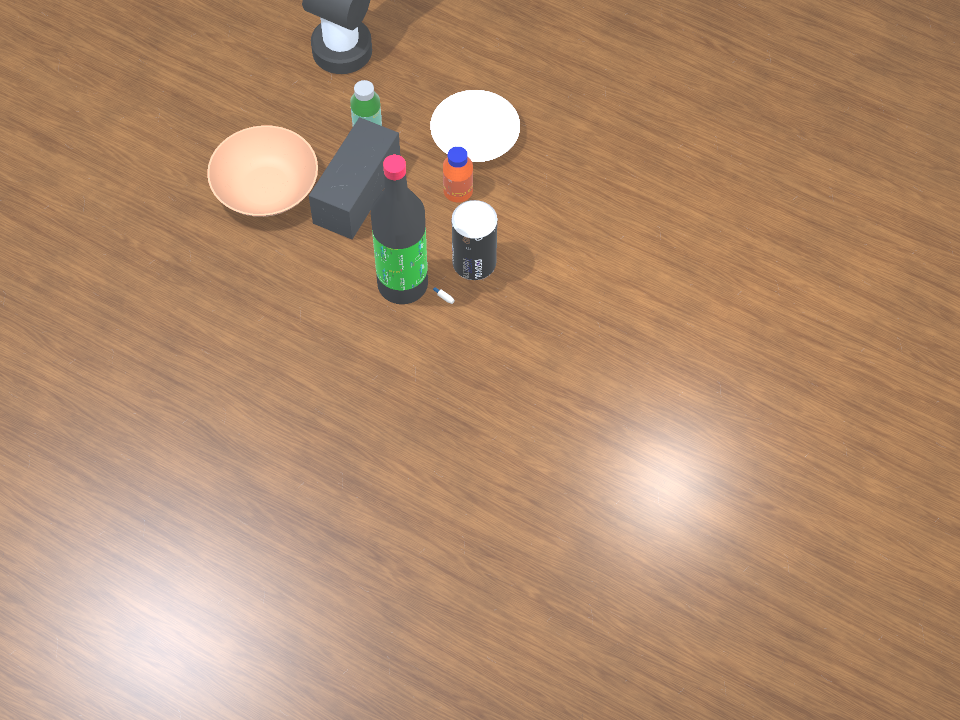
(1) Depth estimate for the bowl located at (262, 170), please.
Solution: Approx. 2.56 meters
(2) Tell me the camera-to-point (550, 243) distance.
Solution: Approx. 2.50 meters
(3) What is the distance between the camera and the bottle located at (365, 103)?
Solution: Approx. 2.52 meters
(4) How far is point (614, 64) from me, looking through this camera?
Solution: Approx. 2.67 meters
